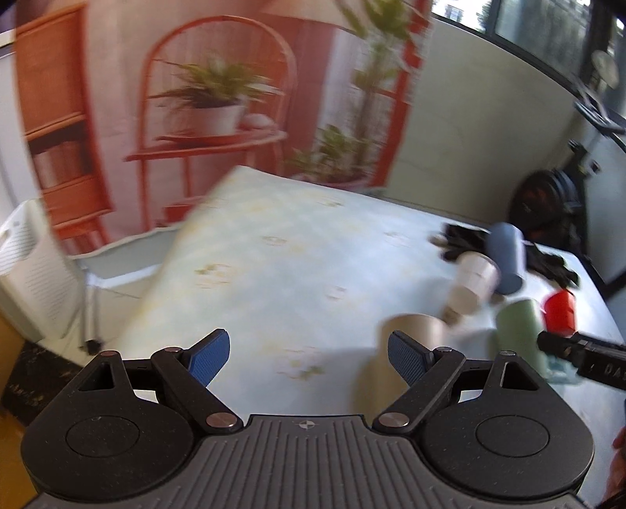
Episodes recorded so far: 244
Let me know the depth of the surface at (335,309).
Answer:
roughly 32.9 cm
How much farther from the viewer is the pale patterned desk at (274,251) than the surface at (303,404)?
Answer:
roughly 13.8 cm
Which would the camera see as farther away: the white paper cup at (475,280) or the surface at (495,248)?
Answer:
the surface at (495,248)
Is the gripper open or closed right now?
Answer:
The gripper is open, with its two jaws spread apart.
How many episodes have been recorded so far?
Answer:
So far, 244 episodes have been recorded.
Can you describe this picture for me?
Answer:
A black gripper reaches over a pale patterned table with cups grouped on its right side, in front of a large printed backdrop of a red chair and potted plants.
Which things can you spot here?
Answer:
I can see a patterned table with several cups, a red object, black gloves or something similar, an exercise bike, a white basket and a backdrop printed with a chair and plants.
